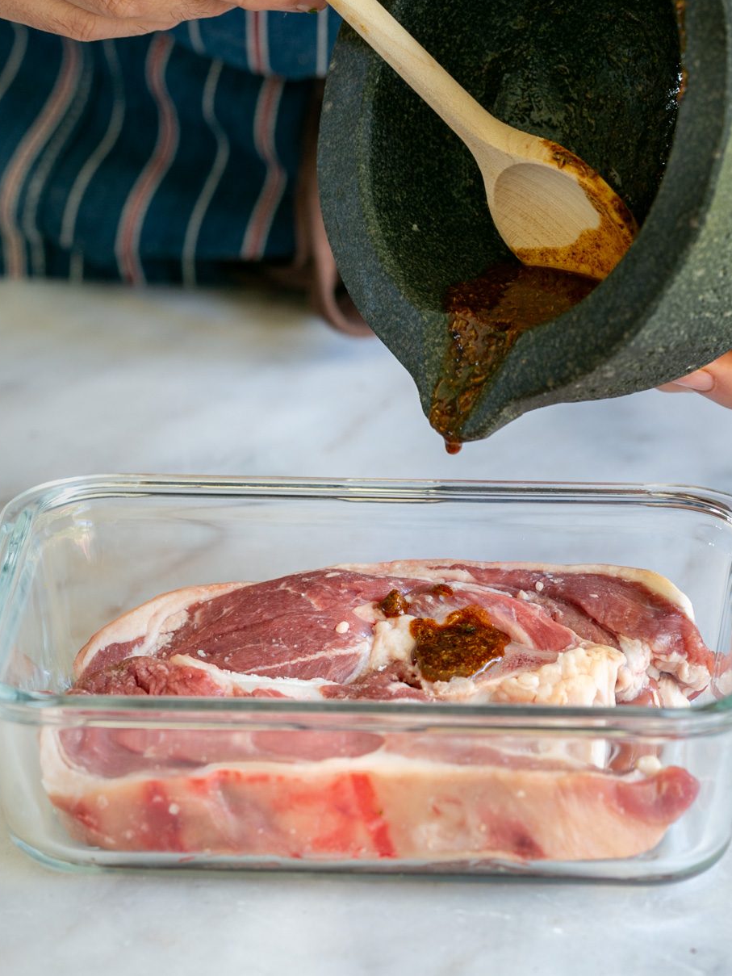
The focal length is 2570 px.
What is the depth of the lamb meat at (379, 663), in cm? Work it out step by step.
Opposite edges: (70, 688), (709, 684)
True size ≈ 15.6 cm
Size in the image = √((709 - 70)² + (688 - 684)²) = 639 px
Depth = focal length × true size / size in the image = 2570 × 15.6 / 639 = 62.7 cm
